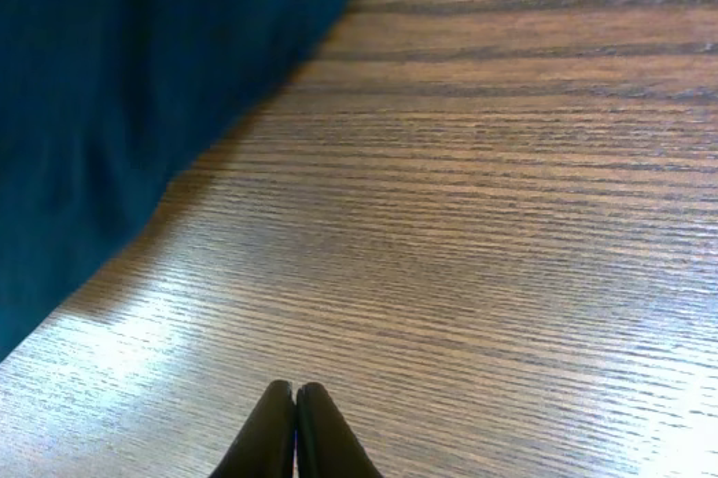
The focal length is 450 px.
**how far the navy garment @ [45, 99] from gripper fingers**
Approximately 13.0 centimetres.

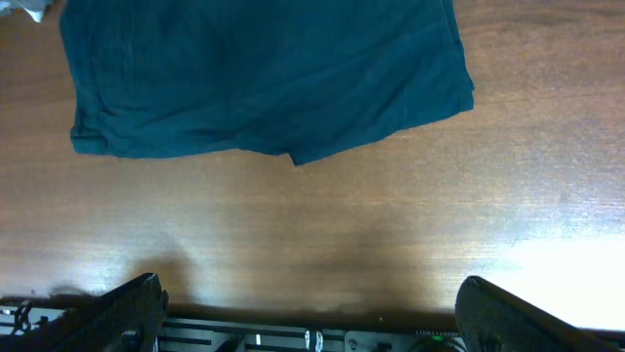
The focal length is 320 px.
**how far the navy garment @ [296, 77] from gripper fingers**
Approximately 32.3 centimetres.

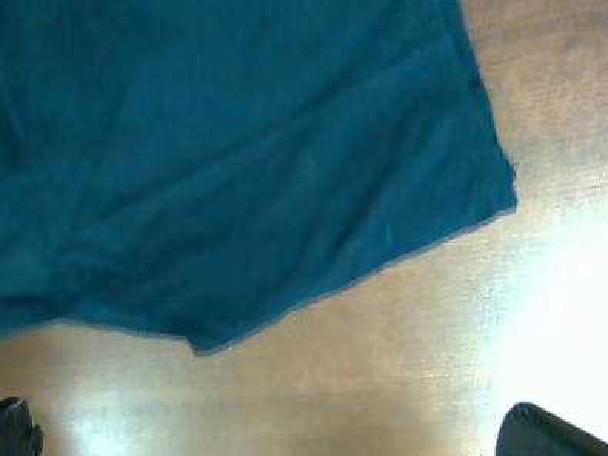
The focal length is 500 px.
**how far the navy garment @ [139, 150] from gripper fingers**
Approximately 24.1 centimetres.

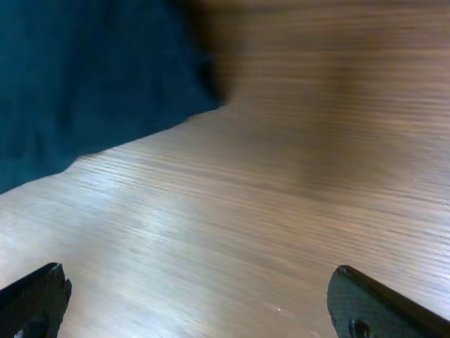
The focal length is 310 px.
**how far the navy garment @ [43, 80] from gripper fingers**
Approximately 15.3 centimetres.

